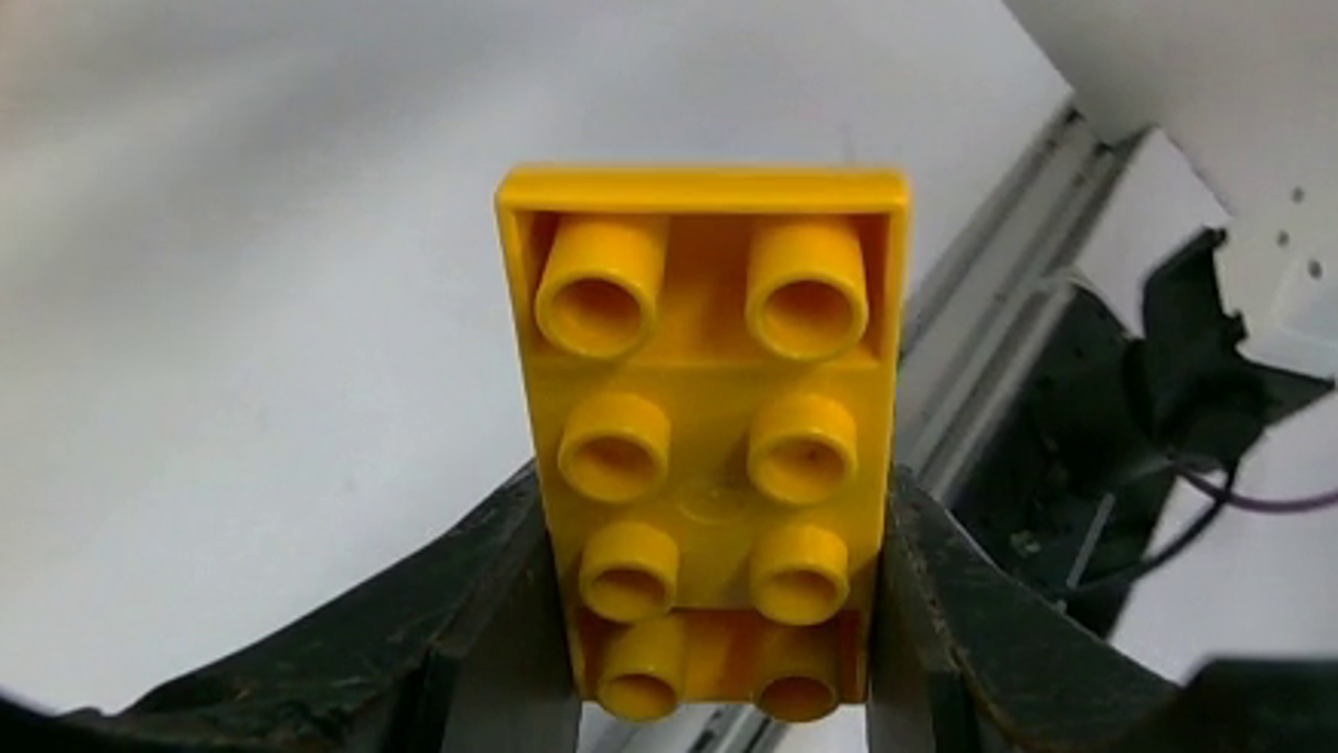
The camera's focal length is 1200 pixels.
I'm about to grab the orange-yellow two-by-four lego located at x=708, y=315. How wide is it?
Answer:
Approximately 3.2 centimeters.
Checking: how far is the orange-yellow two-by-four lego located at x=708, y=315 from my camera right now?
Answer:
10.1 centimeters, roughly.
